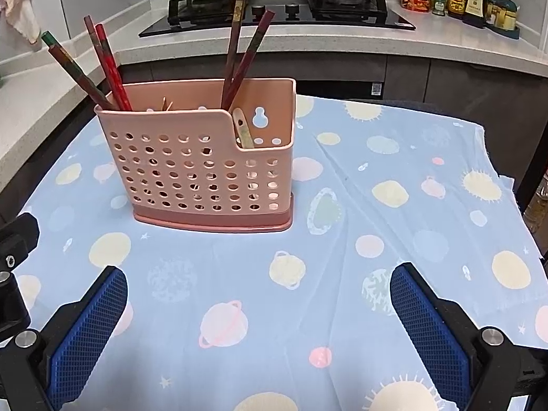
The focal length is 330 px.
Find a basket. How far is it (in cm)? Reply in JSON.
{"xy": [185, 173], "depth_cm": 30.3}
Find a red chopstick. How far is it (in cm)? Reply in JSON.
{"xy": [109, 66], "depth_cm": 30.0}
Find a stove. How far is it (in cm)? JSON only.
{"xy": [325, 7], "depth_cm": 87.0}
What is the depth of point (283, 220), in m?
0.343
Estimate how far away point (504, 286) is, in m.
0.259
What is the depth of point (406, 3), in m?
0.970
